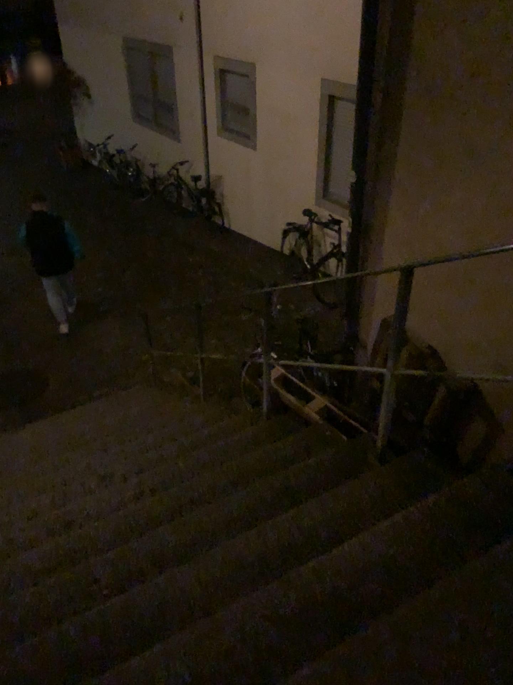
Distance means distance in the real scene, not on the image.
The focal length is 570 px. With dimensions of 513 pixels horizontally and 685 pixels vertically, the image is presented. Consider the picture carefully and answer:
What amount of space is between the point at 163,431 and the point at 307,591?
7.80 ft

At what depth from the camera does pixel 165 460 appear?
3129mm

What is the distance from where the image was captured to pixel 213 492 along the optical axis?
98.4 inches

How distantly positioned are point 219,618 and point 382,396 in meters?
1.05

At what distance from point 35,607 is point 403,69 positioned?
3363 millimetres

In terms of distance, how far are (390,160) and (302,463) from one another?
2195 millimetres

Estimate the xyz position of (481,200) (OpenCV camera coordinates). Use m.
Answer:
(1.28, -0.76, 3.24)

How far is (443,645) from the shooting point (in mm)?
1279

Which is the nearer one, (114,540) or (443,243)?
(114,540)

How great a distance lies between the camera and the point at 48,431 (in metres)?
4.61

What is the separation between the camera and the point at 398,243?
12.8ft

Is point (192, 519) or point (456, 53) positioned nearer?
point (192, 519)

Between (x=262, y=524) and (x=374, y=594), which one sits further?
(x=262, y=524)

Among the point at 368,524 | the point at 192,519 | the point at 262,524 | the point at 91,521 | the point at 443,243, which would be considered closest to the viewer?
the point at 368,524

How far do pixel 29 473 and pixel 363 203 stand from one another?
2.79 metres

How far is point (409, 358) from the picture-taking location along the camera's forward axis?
406 cm

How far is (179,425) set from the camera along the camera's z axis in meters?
3.81

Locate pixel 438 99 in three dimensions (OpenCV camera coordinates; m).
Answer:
(1.05, -1.36, 3.29)

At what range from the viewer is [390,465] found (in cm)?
222

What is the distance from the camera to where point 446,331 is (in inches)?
149

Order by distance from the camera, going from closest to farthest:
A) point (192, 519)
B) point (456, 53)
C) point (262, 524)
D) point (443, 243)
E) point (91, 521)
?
point (262, 524) → point (192, 519) → point (91, 521) → point (456, 53) → point (443, 243)

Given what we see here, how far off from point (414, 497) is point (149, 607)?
3.18 feet

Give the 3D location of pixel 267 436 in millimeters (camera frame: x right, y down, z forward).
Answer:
(64, 548, 3102)
